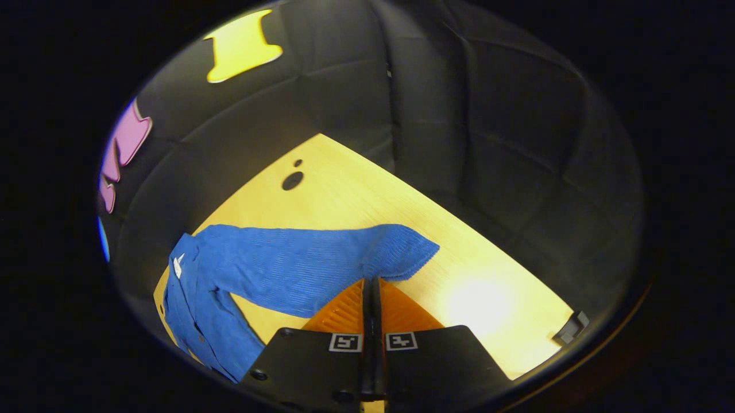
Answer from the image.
> The table at (x=344, y=195) or the point at (x=313, y=276): which one is nearer the camera? Return JSON.
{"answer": "point at (x=313, y=276)"}
> Going by depth from the camera, is the point at (x=238, y=122) the nearer one relative to the point at (x=283, y=316)? Return JSON.
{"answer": false}
> Estimate the camera's range to the point at (x=385, y=151). (in inches) Return JSON.
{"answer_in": 27.7}
> The point at (x=486, y=244) closer than 13 inches to the lens? Return JSON.
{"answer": true}
